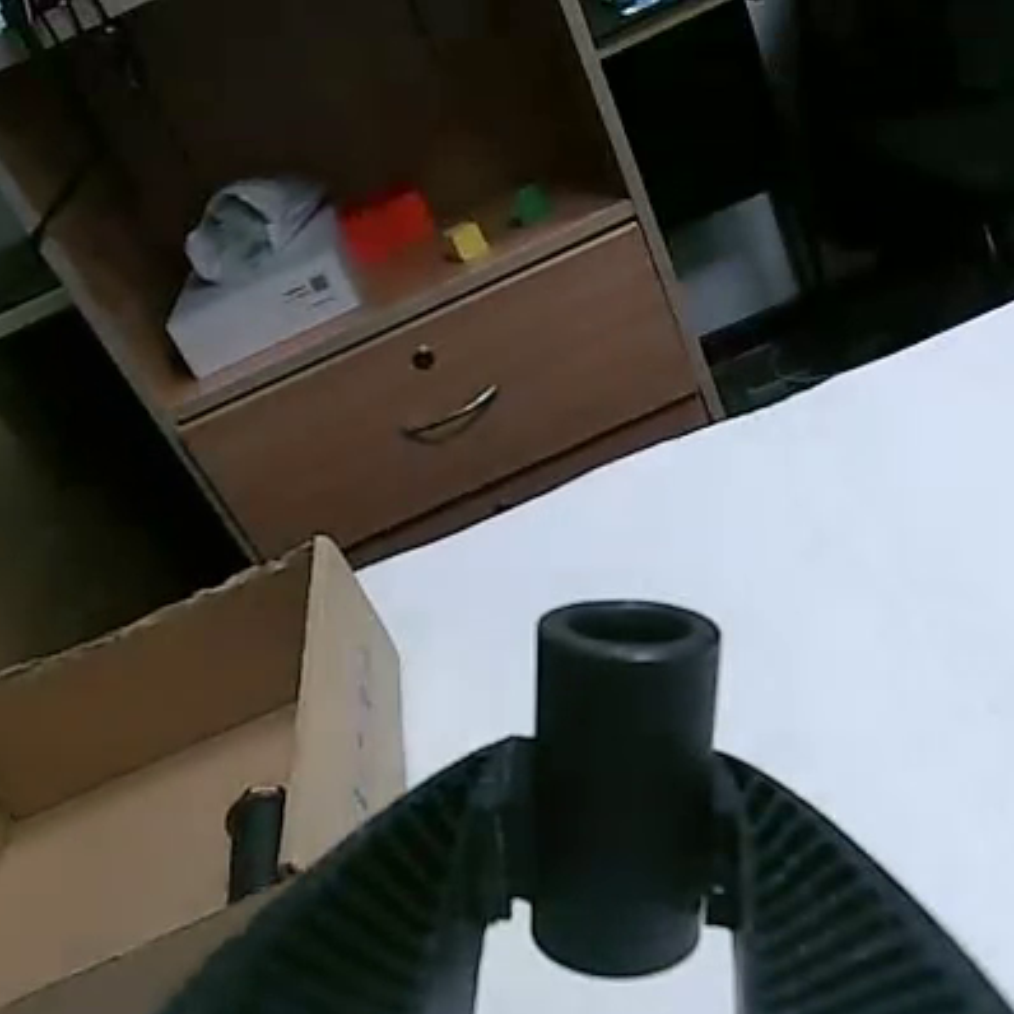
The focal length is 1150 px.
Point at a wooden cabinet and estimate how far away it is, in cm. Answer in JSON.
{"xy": [610, 113], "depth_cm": 107.1}
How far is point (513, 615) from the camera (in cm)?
39.3
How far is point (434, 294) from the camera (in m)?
1.127
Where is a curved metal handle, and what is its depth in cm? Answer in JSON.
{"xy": [449, 421], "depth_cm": 118.5}
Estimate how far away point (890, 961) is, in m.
0.096
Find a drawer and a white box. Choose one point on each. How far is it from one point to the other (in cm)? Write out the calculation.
Drawer: at (559, 368), depth ~ 117.6 cm
White box: at (263, 284), depth ~ 116.2 cm
Offset across the image ~ 30.7 cm
Depth offset = 117.6 - 116.2 = 1.4 cm
Straight-line distance = sqrt(offset across the image**2 + depth offset**2) = sqrt(30.7**2 + 1.4**2) = 30.7 cm
